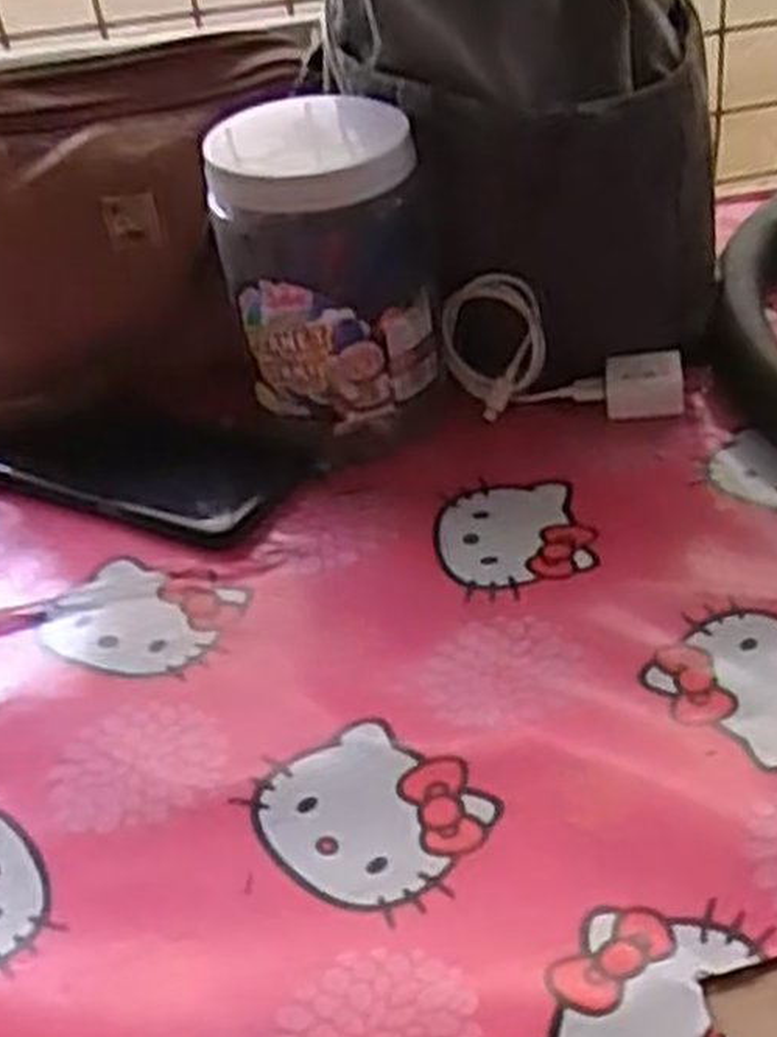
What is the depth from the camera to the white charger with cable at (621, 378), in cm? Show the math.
Opposite edges: (444, 356), (681, 356)
Physical size across the view ≈ 12.6 cm
Size in pixels = 681 - 444 = 237 px
Focal length ≈ 1230 px
Depth = focal length * physical size / size in pixels = 1230 * 12.6 / 237 = 65.4 cm
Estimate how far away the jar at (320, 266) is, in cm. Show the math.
Opposite edges: (297, 97), (349, 435)
Physical size across the view ≈ 17.5 cm
Size in pixels = sqrt((349 - 297)^2 + (435 - 97)^2) = 342 px
Depth = focal length * physical size / size in pixels = 1230 * 17.5 / 342 = 62.9 cm
